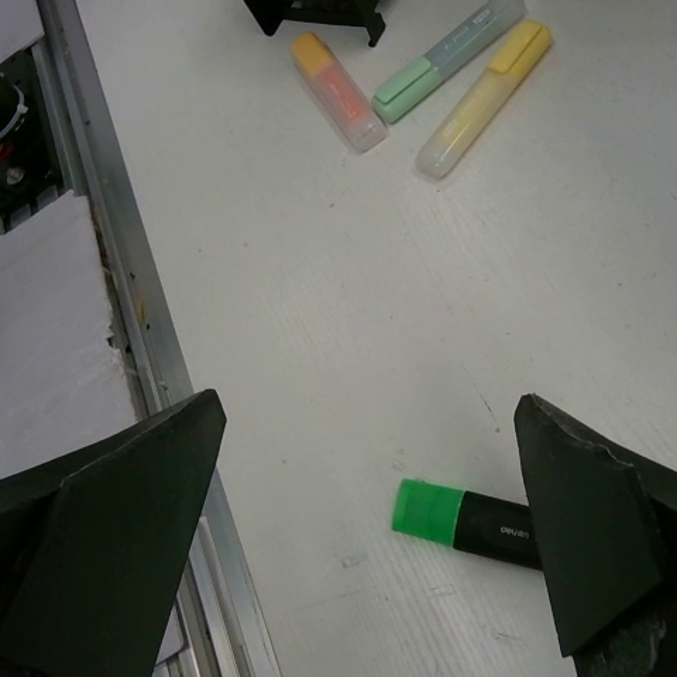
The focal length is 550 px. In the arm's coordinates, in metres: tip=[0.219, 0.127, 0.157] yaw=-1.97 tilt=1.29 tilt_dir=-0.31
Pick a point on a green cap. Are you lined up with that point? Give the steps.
Green cap: pixel (426, 511)
Going straight down, the gripper lands at: (464, 485)
Offset right in the image ≈ -0.016 m
Offset up in the image ≈ -0.013 m
Image right, in the arm's axes = (cos(yaw), sin(yaw)) = (cos(-1.97), sin(-1.97)) = (-0.389, -0.921)
Image up, in the arm's axes = (-sin(yaw), cos(yaw)) = (0.921, -0.389)
Move = offset right × image right + offset up × image up = -0.016 × (-0.389, -0.921) + (-0.013) × (0.921, -0.389) = (-0.006, 0.020) m
New position = tip + move = (0.219, 0.127) + (-0.006, 0.020) = (0.213, 0.147) m
Length of the move = √((-0.006)² + 0.020²) = 0.021 m
Lined up (within 0.02 m)? 0.021 ≥ 0.02, so no
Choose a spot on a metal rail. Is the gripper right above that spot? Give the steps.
Metal rail: pixel (123, 281)
Going straight down, the gripper lands at: (464, 485)
Offset right in the image ≈ -0.250 m
Offset up in the image ≈ 0.160 m
Image right, in the arm's axes = (cos(yaw), sin(yaw)) = (cos(-1.97), sin(-1.97)) = (-0.389, -0.921)
Image up, in the arm's axes = (-sin(yaw), cos(yaw)) = (0.921, -0.389)
Move = offset right × image right + offset up × image up = -0.250 × (-0.389, -0.921) + 0.160 × (0.921, -0.389) = (0.245, 0.168) m
New position = tip + move = (0.219, 0.127) + (0.245, 0.168) = (0.464, 0.295) m
Length of the move = √(0.245² + 0.168²) = 0.297 m
Lined up (within 0.02 m)? 0.297 ≥ 0.02, so no
